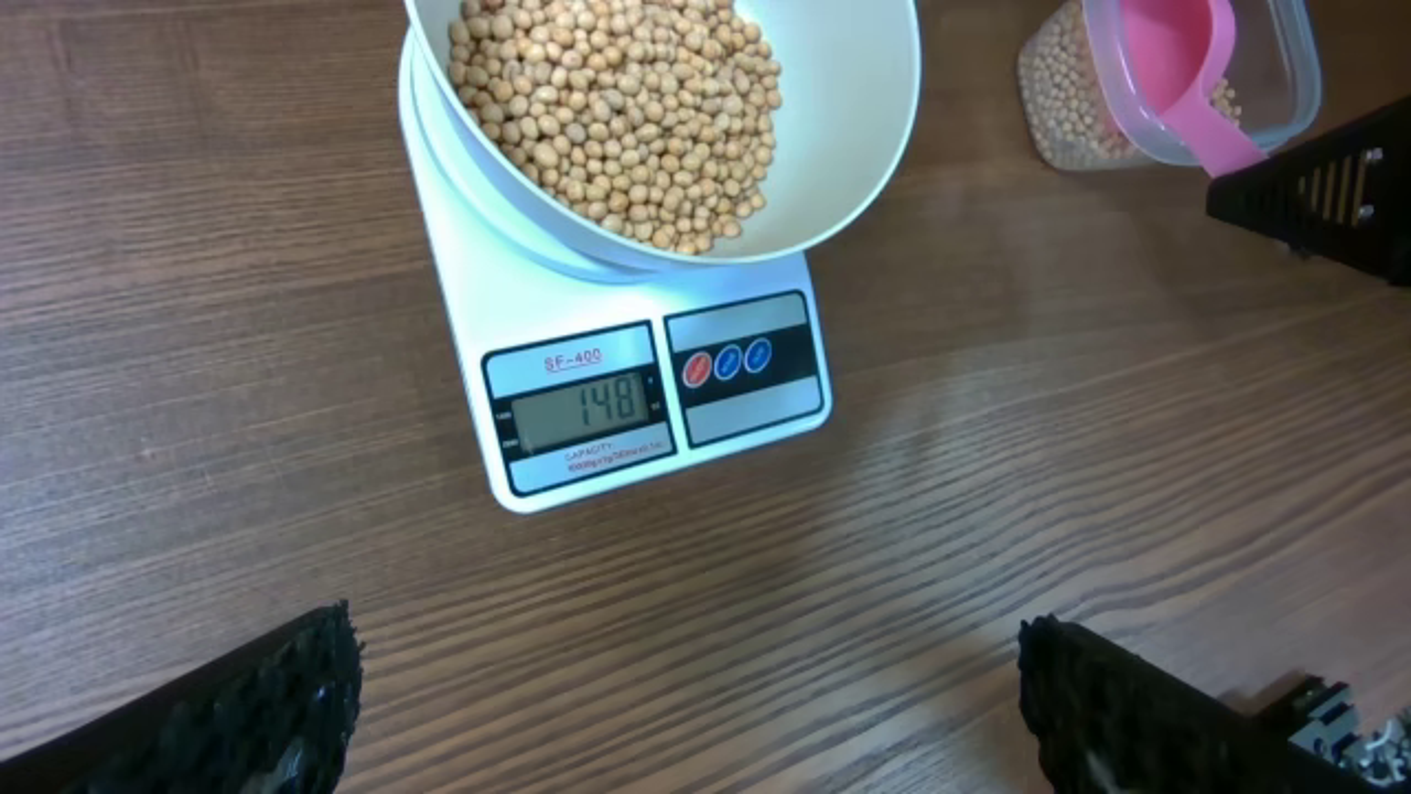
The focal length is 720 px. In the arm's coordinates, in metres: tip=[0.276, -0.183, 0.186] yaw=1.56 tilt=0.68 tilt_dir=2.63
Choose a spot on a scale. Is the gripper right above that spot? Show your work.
Scale: pixel (640, 371)
Where the gripper would land: (519, 545)
Gap right in the picture ≈ 0.041 m
Gap up in the picture ≈ 0.068 m
Picture right, in the arm's axes = (cos(yaw), sin(yaw)) = (cos(1.56), sin(1.56)) = (0.011, 1.000)
Picture up, in the arm's axes = (-sin(yaw), cos(yaw)) = (-1.000, 0.011)
Move = gap right × picture right + gap up × picture up = 0.041 × (0.011, 1.000) + 0.068 × (-1.000, 0.011) = (-0.068, 0.042) m
Goal = tip + move = (0.276, -0.183) + (-0.068, 0.042) = (0.208, -0.141) m
Distance to move = √((-0.068)² + 0.042²) = 0.080 m
Lined up (within 0.02 m)? 0.080 ≥ 0.02, so no
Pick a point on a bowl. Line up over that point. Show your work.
Bowl: pixel (845, 45)
Where the gripper would land: (519, 545)
Gap right in the picture ≈ 0.102 m
Gap up in the picture ≈ 0.189 m
Picture right, in the arm's axes = (cos(yaw), sin(yaw)) = (cos(1.56), sin(1.56)) = (0.011, 1.000)
Picture up, in the arm's axes = (-sin(yaw), cos(yaw)) = (-1.000, 0.011)
Move = gap right × picture right + gap up × picture up = 0.102 × (0.011, 1.000) + 0.189 × (-1.000, 0.011) = (-0.188, 0.104) m
Goal = tip + move = (0.276, -0.183) + (-0.188, 0.104) = (0.088, -0.079) m
Distance to move = √((-0.188)² + 0.104²) = 0.215 m
Lined up already (within 0.02 m)? 0.215 ≥ 0.02, so no
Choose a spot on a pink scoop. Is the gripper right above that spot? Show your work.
Pink scoop: pixel (1169, 36)
Where the gripper would land: (519, 545)
Gap right in the picture ≈ 0.288 m
Gap up in the picture ≈ 0.243 m
Picture right, in the arm's axes = (cos(yaw), sin(yaw)) = (cos(1.56), sin(1.56)) = (0.011, 1.000)
Picture up, in the arm's axes = (-sin(yaw), cos(yaw)) = (-1.000, 0.011)
Move = gap right × picture right + gap up × picture up = 0.288 × (0.011, 1.000) + 0.243 × (-1.000, 0.011) = (-0.240, 0.291) m
Goal = tip + move = (0.276, -0.183) + (-0.240, 0.291) = (0.036, 0.108) m
Distance to move = √((-0.240)² + 0.291²) = 0.377 m
Lined up (within 0.02 m)? 0.377 ≥ 0.02, so no
